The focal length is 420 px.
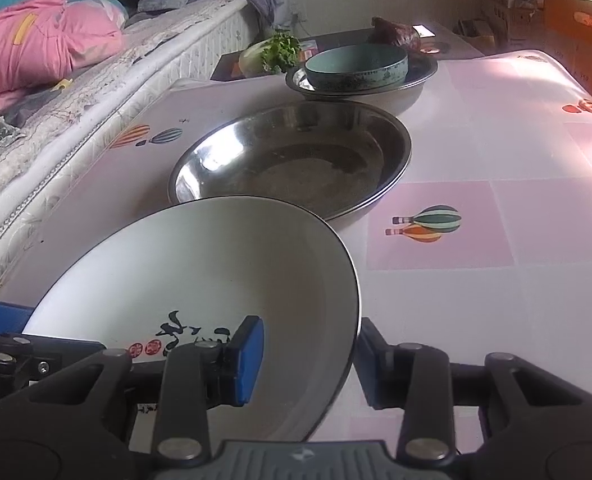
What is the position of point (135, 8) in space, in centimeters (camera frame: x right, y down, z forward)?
(-64.4, -91.5, 140.1)

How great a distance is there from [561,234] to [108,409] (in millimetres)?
288

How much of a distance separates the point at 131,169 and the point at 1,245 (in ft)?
0.69

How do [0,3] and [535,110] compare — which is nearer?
[535,110]

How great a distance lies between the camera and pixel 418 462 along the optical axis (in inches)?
2.15

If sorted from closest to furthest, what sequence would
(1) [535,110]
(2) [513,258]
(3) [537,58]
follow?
(2) [513,258] < (1) [535,110] < (3) [537,58]

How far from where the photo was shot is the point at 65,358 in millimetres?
145

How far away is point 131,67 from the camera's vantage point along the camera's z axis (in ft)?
2.43

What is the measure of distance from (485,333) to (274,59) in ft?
1.92

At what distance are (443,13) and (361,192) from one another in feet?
5.71

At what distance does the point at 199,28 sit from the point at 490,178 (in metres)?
0.96

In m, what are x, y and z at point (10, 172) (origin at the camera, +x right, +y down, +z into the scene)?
(-0.363, -0.083, 0.441)

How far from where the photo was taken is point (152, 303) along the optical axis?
0.20 m

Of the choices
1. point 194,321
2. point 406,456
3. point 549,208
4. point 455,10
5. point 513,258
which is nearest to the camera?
point 406,456

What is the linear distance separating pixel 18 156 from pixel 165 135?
206 millimetres

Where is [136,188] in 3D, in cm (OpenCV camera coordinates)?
(-16.5, -5.3, 41.0)

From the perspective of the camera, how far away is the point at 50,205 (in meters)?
0.53

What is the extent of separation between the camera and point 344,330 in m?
0.13

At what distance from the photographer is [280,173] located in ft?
1.20

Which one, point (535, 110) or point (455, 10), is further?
point (455, 10)

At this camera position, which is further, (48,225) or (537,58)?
(537,58)

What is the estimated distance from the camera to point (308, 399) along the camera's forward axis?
0.13 meters

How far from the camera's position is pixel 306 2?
1.68 meters
